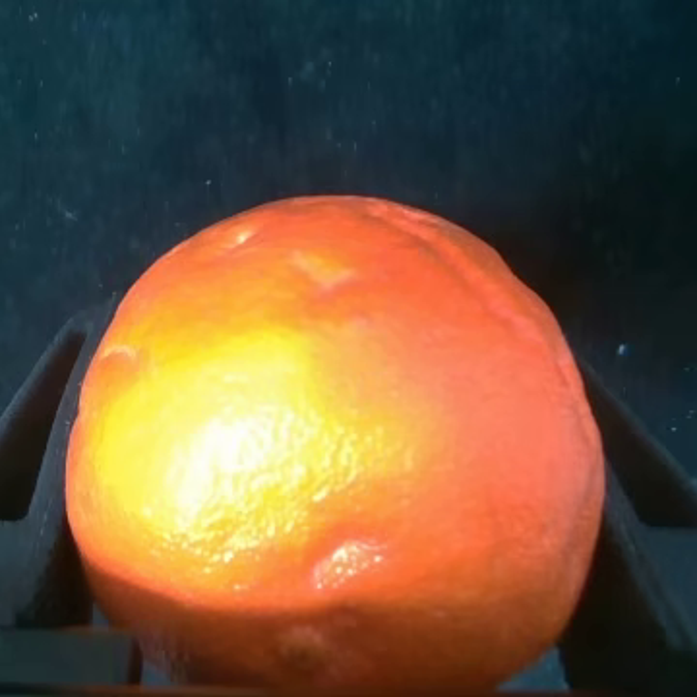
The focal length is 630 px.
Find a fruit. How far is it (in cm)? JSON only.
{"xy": [333, 471], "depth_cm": 5.8}
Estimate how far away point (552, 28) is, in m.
0.095
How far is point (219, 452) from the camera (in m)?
0.060
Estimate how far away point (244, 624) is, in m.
0.061
